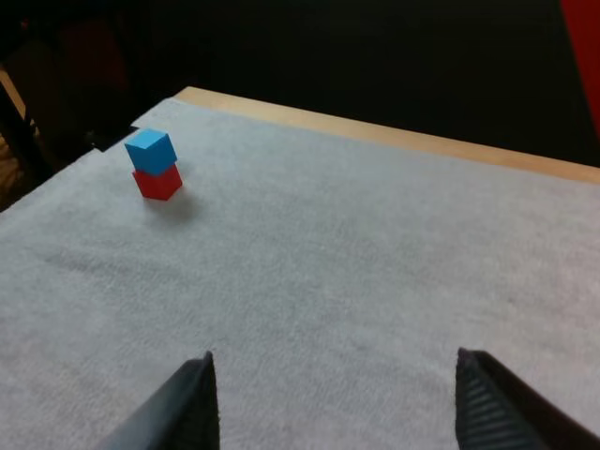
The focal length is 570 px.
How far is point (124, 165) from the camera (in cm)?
81.8
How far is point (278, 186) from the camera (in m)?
0.722
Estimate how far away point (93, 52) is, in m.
1.551
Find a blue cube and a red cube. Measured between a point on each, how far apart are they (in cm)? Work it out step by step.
Blue cube: at (151, 150), depth ≈ 69.4 cm
Red cube: at (159, 187), depth ≈ 72.6 cm
Offset across the image ≈ 4.3 cm
Depth offset = 72.6 - 69.4 = 3.2 cm
Total distance = √(offset across the image² + depth offset²) = √(4.3² + 3.2²) = 5.4 cm
